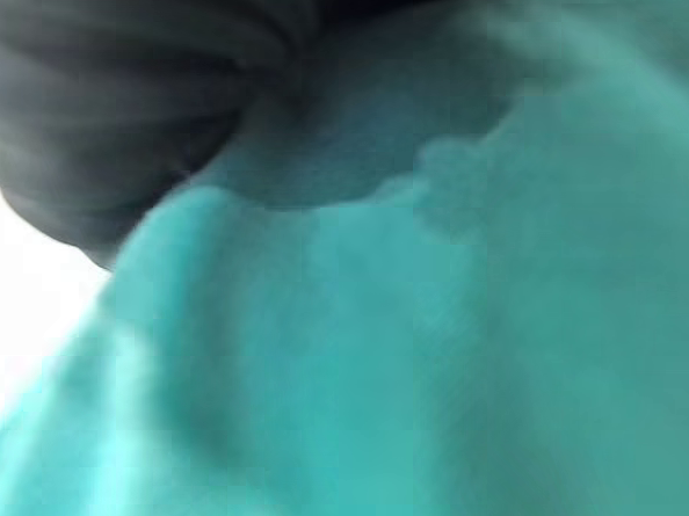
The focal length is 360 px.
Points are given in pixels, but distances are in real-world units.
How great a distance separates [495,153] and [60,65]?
0.263 feet

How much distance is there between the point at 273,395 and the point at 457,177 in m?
0.049

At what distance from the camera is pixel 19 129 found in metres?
0.073

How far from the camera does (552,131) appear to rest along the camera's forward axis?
0.068m

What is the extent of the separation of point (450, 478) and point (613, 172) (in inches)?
2.01

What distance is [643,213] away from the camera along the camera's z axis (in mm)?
52

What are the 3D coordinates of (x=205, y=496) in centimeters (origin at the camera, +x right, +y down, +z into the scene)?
(-1.3, 2.3, 3.3)

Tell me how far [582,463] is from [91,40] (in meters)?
0.094

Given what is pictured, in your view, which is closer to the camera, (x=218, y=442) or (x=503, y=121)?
(x=218, y=442)

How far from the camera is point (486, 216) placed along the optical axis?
6.1 cm

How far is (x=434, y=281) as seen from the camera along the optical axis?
0.180 feet

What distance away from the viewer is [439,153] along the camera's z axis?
0.228 ft

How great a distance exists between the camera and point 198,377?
1.52 inches

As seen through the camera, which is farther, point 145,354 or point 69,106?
point 69,106

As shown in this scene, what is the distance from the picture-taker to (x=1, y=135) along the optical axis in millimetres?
74

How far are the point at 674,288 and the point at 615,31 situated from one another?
0.052m

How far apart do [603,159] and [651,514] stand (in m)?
0.057

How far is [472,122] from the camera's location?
72 mm

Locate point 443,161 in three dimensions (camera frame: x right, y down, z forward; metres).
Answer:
(0.018, -0.017, 0.069)

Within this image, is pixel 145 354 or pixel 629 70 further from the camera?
pixel 629 70

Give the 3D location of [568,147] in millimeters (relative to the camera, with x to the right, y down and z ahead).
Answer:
(37, -18, 65)
